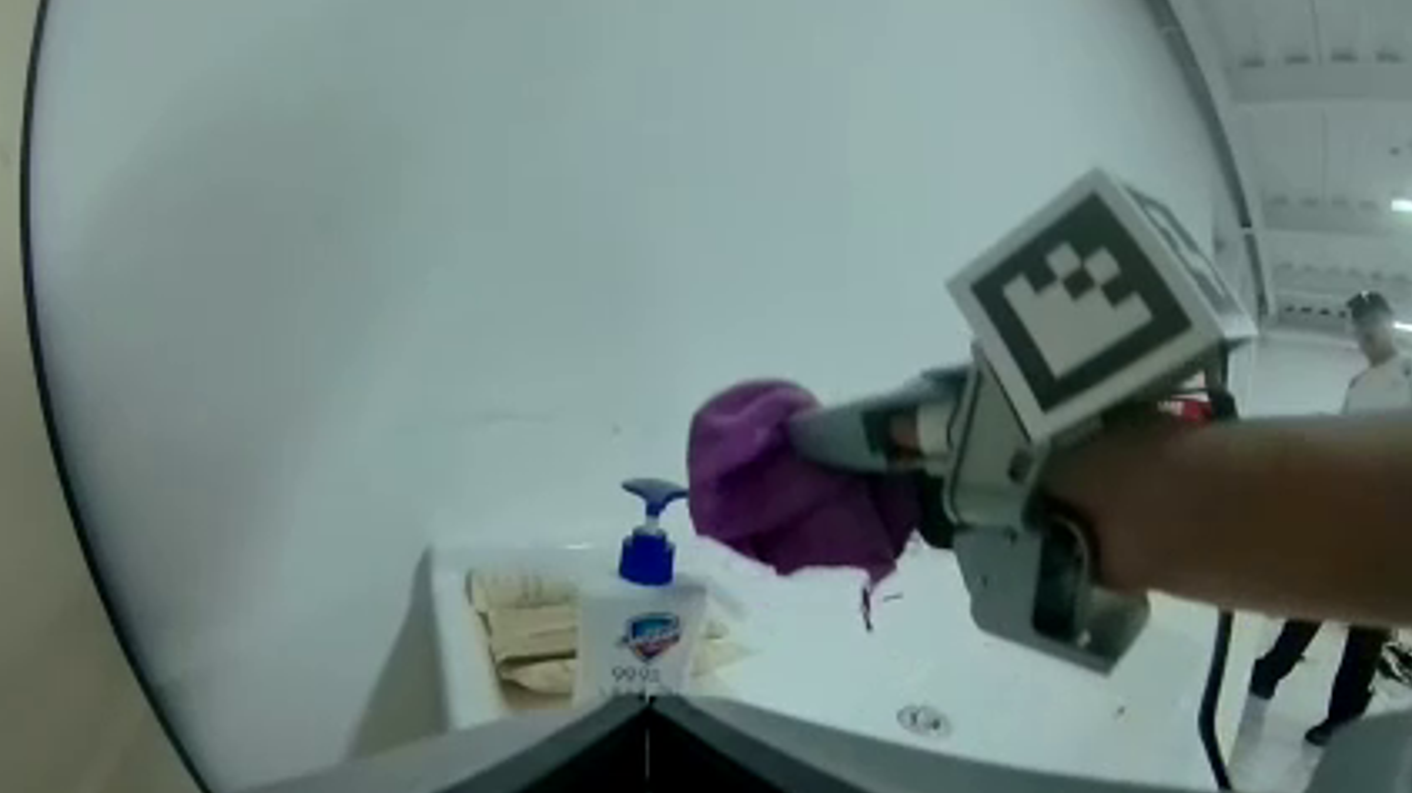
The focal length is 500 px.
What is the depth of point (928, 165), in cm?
63.1
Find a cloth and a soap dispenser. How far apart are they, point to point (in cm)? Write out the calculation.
Cloth: at (781, 510), depth ≈ 25.5 cm
Soap dispenser: at (640, 624), depth ≈ 26.2 cm
Offset in the image plane ≈ 9.6 cm
Depth offset = 26.2 − 25.5 = 0.7 cm
Total distance = √(offset in the image plane² + depth offset²) = √(9.6² + 0.7²) = 9.6 cm
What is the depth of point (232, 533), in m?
0.371
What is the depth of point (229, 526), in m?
0.370
